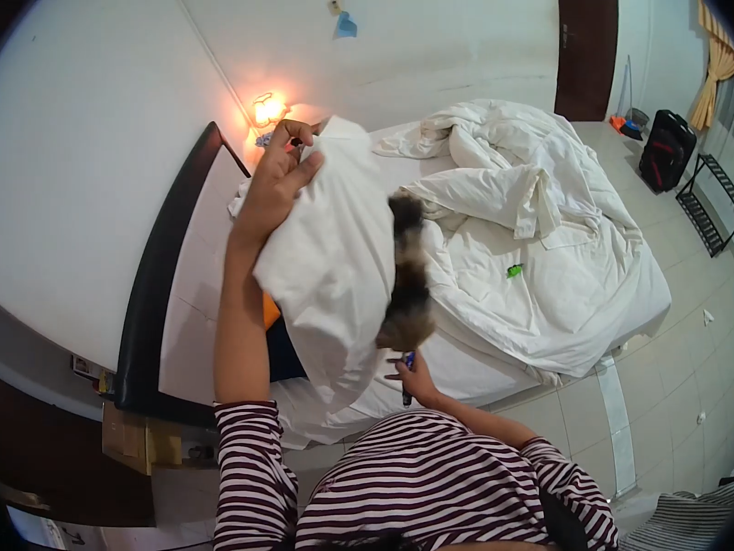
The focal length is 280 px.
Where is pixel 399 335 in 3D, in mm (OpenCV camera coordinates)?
(66, 121, 562)

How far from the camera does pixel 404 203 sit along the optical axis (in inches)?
23.26

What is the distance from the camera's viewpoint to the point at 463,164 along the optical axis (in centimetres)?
111.1

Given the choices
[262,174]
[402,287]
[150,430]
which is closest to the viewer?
[262,174]

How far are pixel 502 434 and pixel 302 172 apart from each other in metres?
0.51

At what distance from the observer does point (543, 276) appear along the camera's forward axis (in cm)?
82.0

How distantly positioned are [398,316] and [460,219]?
60.7 centimetres

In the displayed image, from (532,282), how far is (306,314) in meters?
0.81

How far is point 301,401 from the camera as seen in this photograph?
898mm

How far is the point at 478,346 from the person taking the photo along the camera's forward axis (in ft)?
2.67

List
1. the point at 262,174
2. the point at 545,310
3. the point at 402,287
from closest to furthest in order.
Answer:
the point at 262,174
the point at 402,287
the point at 545,310

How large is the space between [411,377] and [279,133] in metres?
0.49

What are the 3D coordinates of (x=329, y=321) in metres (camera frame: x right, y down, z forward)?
(-0.052, 0.064, 0.387)

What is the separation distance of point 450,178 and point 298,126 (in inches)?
31.79

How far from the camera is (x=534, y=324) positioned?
0.78 meters

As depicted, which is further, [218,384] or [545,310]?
[545,310]

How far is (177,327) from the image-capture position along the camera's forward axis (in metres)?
0.85

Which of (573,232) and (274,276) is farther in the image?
(573,232)

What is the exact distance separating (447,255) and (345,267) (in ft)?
2.12

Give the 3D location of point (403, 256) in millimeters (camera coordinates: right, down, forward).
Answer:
(74, -39, 564)

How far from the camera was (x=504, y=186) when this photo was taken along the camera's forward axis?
2.726ft

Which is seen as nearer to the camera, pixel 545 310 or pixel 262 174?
pixel 262 174

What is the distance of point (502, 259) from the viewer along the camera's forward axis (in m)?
0.92
